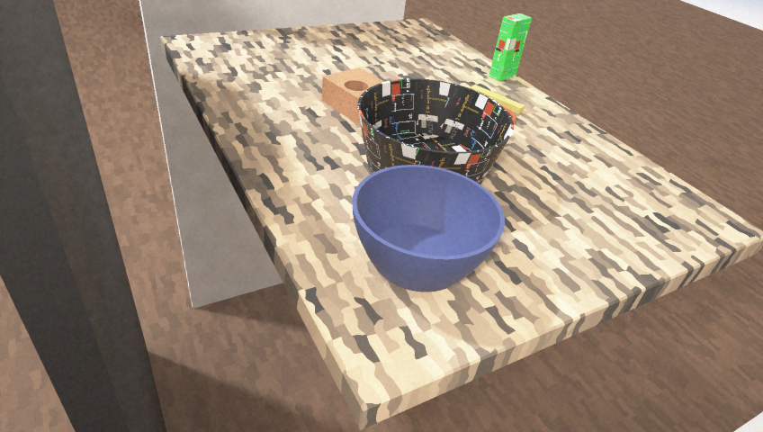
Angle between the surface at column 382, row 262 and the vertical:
20 deg
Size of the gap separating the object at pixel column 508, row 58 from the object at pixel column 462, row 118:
22.7 centimeters
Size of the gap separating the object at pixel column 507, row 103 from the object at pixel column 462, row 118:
14.7 centimeters
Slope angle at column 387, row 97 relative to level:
76 deg
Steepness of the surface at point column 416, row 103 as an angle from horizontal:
76 deg
